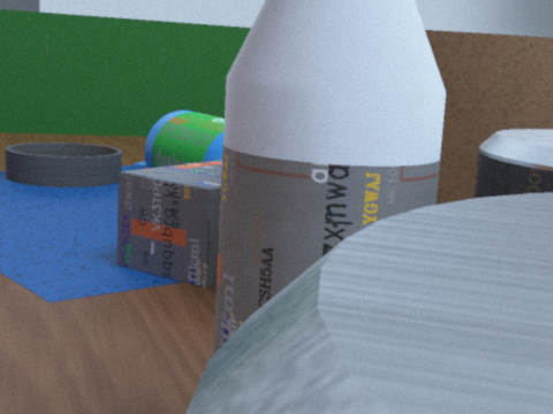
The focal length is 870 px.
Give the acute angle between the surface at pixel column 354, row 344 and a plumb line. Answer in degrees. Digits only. 90
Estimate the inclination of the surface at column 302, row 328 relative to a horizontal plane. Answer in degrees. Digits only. 45
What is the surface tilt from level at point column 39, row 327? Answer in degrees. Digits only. 0
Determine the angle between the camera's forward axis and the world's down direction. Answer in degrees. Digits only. 79
